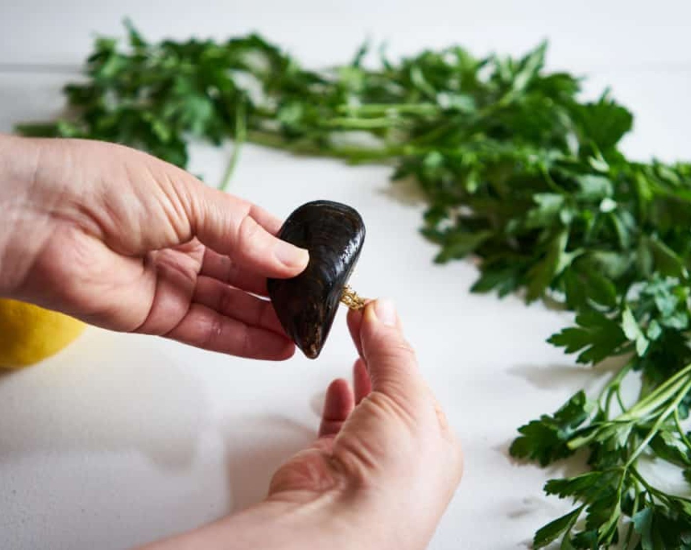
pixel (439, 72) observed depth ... 69.1 centimeters
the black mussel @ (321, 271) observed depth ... 46.2 centimeters
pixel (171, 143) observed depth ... 62.7 centimeters
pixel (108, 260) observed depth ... 47.5 centimeters
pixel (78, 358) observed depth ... 53.2 centimeters
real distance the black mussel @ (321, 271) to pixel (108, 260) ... 9.7 centimeters
